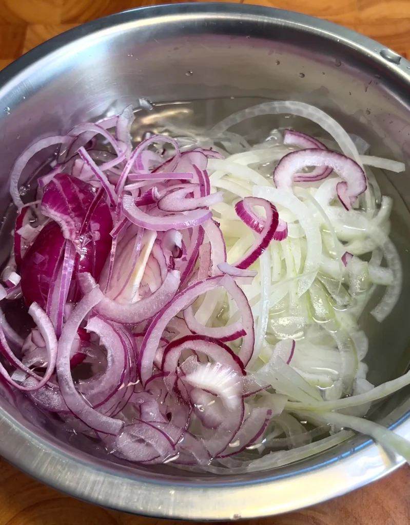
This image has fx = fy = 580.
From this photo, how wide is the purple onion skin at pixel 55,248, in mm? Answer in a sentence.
The breadth of the purple onion skin at pixel 55,248 is about 37 mm.
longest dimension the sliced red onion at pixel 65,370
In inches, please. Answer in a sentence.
Measured end to end, the sliced red onion at pixel 65,370 is approximately 2.3 in.
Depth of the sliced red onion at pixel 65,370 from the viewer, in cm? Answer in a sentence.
The distance between the lens and the sliced red onion at pixel 65,370 is 26.8 cm.
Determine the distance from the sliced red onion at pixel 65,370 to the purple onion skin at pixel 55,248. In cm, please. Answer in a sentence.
Between the sliced red onion at pixel 65,370 and the purple onion skin at pixel 55,248, the distance is 6.2 cm.
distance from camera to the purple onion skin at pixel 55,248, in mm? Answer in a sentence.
Relative to the camera, the purple onion skin at pixel 55,248 sits at a depth of 289 mm.
